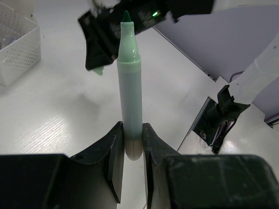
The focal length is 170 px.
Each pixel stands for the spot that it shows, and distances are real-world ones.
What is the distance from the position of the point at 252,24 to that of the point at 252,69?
0.334 meters

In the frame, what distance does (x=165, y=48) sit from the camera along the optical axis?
2.394 ft

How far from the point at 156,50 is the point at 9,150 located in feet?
1.900

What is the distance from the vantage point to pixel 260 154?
2.037 ft

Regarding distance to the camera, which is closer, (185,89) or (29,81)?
(29,81)

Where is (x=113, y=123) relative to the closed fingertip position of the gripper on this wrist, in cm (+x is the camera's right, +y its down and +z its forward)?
(-6.4, 2.7, 28.6)

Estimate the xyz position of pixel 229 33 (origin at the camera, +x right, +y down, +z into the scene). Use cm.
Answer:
(35.9, -29.5, 67.9)

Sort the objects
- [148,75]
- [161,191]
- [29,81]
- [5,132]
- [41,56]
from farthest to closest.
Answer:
[148,75] > [41,56] > [29,81] > [5,132] > [161,191]

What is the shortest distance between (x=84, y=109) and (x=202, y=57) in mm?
608

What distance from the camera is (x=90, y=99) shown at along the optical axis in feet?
1.455

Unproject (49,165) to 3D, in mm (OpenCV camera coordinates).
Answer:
(-18, 11, 33)

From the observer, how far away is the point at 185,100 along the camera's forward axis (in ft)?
1.982

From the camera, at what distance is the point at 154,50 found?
69.0cm

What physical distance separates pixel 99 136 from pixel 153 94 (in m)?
0.232

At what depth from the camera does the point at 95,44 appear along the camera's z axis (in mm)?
329

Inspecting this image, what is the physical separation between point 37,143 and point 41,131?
1.10 inches

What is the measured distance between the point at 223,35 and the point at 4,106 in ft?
2.522

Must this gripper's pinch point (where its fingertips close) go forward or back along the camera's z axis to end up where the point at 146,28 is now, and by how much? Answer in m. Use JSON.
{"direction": "forward", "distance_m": 0.148}

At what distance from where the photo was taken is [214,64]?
77.5 centimetres

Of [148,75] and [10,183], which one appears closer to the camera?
[10,183]

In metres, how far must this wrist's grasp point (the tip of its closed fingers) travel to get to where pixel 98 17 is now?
0.229

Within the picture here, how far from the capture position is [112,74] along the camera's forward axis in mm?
522

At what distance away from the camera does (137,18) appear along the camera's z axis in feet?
0.937

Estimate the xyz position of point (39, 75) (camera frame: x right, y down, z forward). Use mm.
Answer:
(-253, -78, 420)

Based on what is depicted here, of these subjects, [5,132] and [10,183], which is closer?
[10,183]

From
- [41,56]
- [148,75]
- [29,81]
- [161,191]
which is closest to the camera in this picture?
[161,191]

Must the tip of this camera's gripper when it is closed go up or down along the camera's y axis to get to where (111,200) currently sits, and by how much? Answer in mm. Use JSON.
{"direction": "down", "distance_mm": 23}
